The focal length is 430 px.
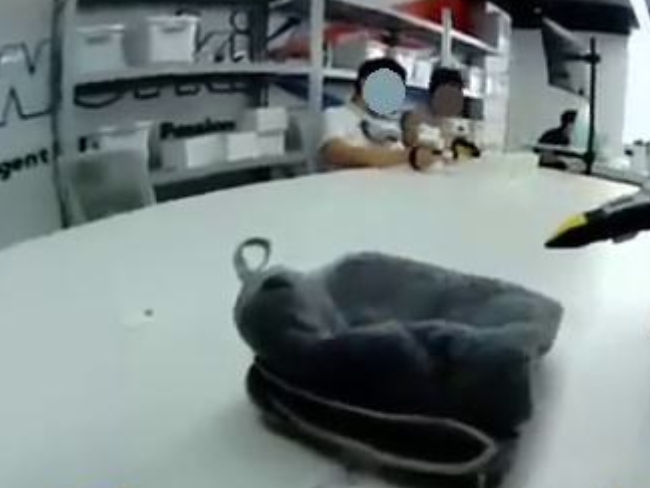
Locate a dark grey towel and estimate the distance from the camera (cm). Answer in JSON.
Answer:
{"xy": [398, 350], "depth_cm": 19.5}

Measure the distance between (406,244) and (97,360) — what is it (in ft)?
1.388

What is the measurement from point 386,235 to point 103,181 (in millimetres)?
1129

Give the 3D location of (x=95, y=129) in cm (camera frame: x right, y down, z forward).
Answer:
(-137.2, -71.4, 218.9)

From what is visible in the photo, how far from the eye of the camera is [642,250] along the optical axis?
1.919 feet

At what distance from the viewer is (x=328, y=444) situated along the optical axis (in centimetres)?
23.1

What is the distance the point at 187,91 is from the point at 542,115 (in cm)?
468.5

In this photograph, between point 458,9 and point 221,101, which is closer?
point 221,101

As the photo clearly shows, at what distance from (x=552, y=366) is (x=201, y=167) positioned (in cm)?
213.0

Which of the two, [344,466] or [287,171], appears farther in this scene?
[287,171]

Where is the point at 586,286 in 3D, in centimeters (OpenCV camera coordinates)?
(31.5, 4.3, 44.0)

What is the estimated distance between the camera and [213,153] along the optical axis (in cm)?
227.7

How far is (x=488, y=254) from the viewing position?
54.6cm

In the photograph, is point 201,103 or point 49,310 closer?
point 49,310

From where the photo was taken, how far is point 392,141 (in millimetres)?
1692

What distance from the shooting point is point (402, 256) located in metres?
0.545

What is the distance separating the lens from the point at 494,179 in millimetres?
1215

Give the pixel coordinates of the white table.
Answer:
[19,370]

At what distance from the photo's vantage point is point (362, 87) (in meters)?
1.725
